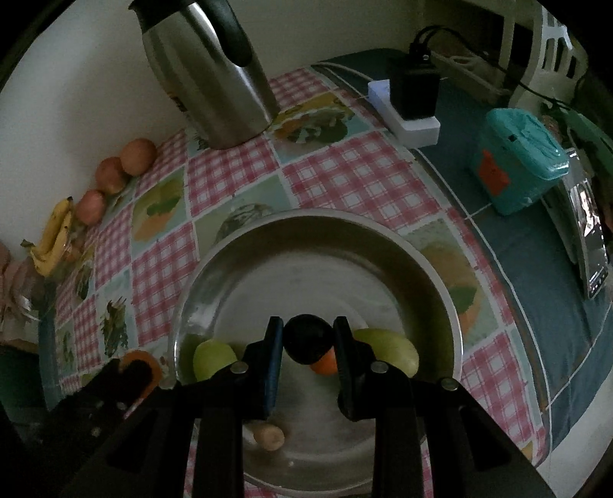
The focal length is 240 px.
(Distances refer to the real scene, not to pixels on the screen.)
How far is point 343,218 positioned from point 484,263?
13.7cm

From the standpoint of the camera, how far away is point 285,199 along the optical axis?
235 millimetres

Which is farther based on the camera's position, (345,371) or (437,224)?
(437,224)

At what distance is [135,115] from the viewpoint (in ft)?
0.931

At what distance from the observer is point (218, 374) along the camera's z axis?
0.075 metres

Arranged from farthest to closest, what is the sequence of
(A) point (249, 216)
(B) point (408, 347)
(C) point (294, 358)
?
(A) point (249, 216) > (B) point (408, 347) > (C) point (294, 358)

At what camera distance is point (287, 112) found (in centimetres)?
28.9

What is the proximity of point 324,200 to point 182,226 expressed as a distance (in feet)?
0.576

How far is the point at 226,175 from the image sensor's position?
269mm

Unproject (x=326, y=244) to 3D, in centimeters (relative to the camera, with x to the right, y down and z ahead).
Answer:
(1.8, -1.5, 19.7)

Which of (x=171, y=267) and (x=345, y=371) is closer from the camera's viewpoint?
(x=345, y=371)

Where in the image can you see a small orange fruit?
(326, 363)

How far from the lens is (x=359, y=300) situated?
18.5 cm

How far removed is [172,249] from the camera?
0.840ft

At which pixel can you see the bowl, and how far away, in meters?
[326, 226], 0.187 meters

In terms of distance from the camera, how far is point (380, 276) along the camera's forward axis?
7.18 inches

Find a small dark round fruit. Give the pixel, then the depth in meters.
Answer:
(307, 340), 0.113 meters

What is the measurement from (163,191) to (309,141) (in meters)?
0.226

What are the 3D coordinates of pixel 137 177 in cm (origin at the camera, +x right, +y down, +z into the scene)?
(-32.4, -16.6, 34.7)

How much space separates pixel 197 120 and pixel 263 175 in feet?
0.417

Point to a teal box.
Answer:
[517,164]
